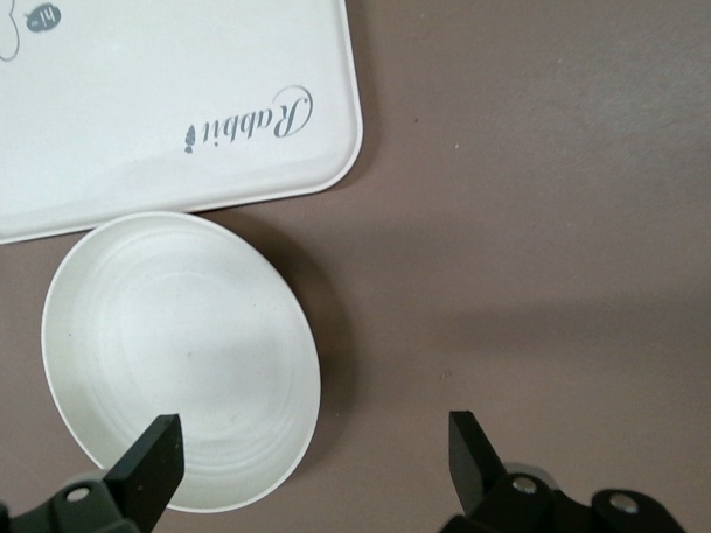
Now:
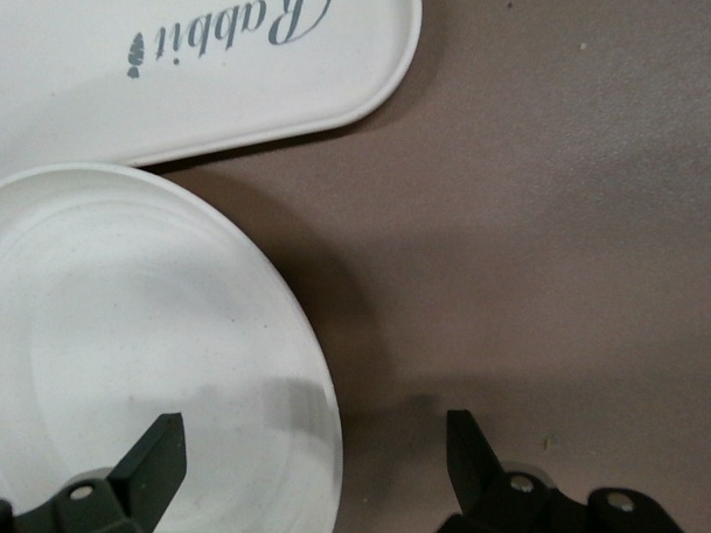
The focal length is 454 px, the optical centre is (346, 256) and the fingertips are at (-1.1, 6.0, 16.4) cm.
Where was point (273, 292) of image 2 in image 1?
[279, 287]
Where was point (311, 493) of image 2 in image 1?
[303, 411]
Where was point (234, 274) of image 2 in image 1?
[254, 276]
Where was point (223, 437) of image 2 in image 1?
[248, 377]
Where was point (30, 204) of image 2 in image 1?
[125, 233]
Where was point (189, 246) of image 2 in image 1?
[226, 259]
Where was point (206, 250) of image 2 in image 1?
[236, 261]
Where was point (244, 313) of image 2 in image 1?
[261, 300]
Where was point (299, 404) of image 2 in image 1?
[296, 355]
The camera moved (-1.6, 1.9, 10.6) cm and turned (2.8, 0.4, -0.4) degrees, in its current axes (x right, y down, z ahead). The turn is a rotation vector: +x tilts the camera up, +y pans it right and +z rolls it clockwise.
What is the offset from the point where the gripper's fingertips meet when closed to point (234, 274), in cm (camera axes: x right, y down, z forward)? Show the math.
Match in image 1: (254, 276)
Lens distortion: small
Without the rotation = (254, 276) rotated by (-2.8, -0.4, 0.4) degrees = (250, 298)
Disparity in y = 298 - 274 = 24 px
Pixels from centre = 298 - 256 = 42 px
Depth = (focal length * move down - pixels from centre * move ahead) / disparity = (454 * 1.9 - 42 * 10.6) / 24 = (862.6 - 445.2) / 24 = 417.4 / 24 = 17.4 cm
Right of the camera = (x - centre x) * depth / focal length = (234 - 346) * 17.4 / 454 = -4.3 cm
Down from the camera = (y - centre y) * depth / focal length = (274 - 256) * 17.4 / 454 = 0.7 cm
From the fingertips = (right, down, depth) - fingertips = (-4.3, 0.7, 17.4) - (-1.1, 6.0, 16.4) = (-3.2, -5.3, 1.0) cm
Is that point where the fingertips would close? no
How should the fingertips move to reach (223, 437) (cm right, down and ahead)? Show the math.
Match in image 1: (248, 377)
Lens distortion: small
Without the rotation = (248, 377) rotated by (-2.8, -0.4, 0.4) degrees = (242, 401)
Disparity in y = 401 - 437 = -36 px
Pixels from centre = 401 - 256 = 145 px
Depth = (focal length * move down - pixels from centre * move ahead) / disparity = (454 * 1.9 - 145 * 10.6) / (-36) = (862.6 - 1537) / (-36) = -674.4 / (-36) = 18.7 cm
Right of the camera = (x - centre x) * depth / focal length = (223 - 346) * 18.7 / 454 = -5.1 cm
Down from the camera = (y - centre y) * depth / focal length = (437 - 256) * 18.7 / 454 = 7.5 cm
From the fingertips = (right, down, depth) - fingertips = (-5.1, 7.5, 18.7) - (-1.1, 6.0, 16.4) = (-4.0, 1.5, 2.3) cm
Is that point where the fingertips would close? no
